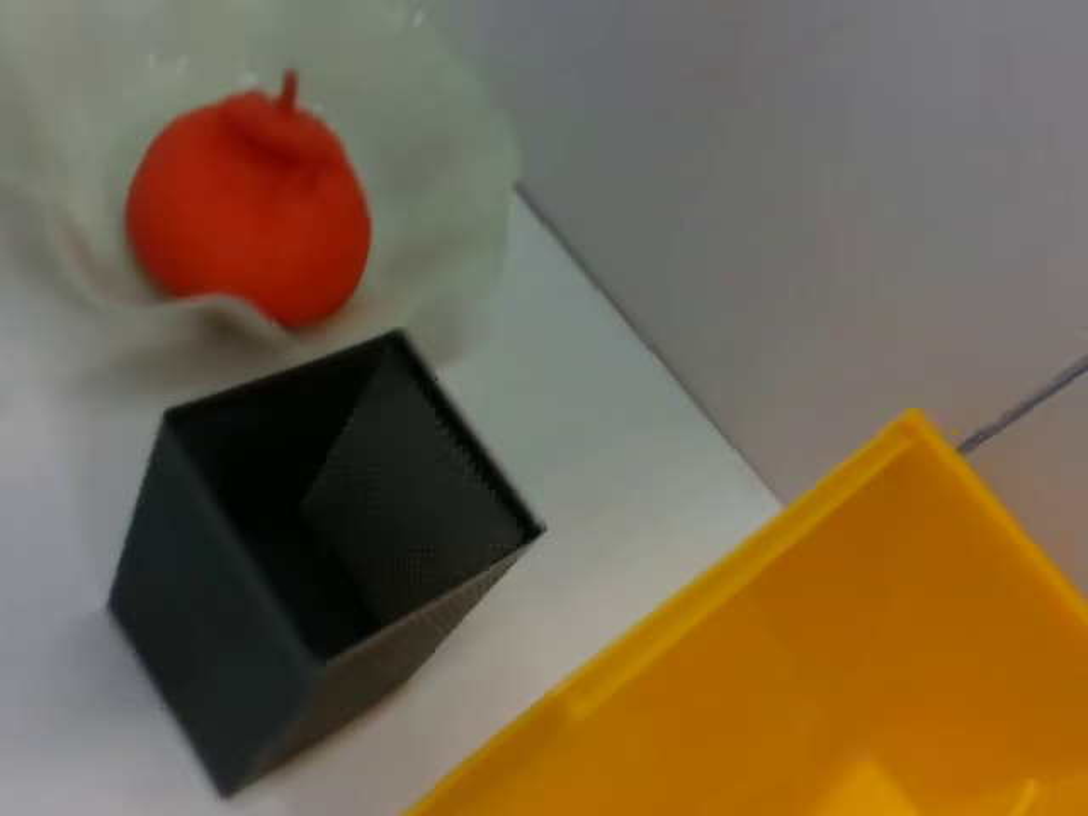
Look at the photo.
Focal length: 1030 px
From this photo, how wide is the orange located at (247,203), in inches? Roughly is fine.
3 inches
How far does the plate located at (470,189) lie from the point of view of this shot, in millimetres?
461 millimetres
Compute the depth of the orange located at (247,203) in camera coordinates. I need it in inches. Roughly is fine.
15 inches
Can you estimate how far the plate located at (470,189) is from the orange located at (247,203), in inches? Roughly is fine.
5 inches
